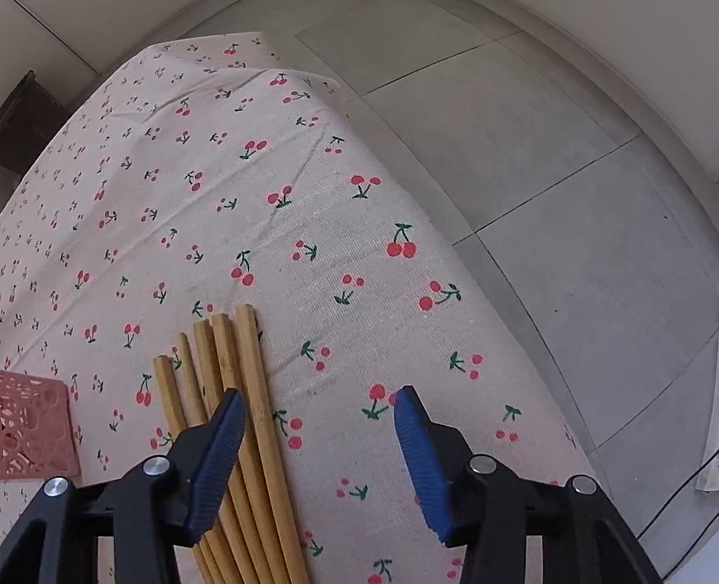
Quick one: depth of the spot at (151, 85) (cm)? The spot at (151, 85) is at a depth of 23.6cm.
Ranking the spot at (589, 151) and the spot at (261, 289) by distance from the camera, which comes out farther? Of the spot at (589, 151) and the spot at (261, 289), the one with the larger depth is the spot at (589, 151).
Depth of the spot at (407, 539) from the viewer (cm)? The spot at (407, 539) sits 11.5cm from the camera.
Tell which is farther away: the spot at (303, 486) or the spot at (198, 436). From the camera's viewpoint, the farther of the spot at (303, 486) and the spot at (198, 436) is the spot at (303, 486).
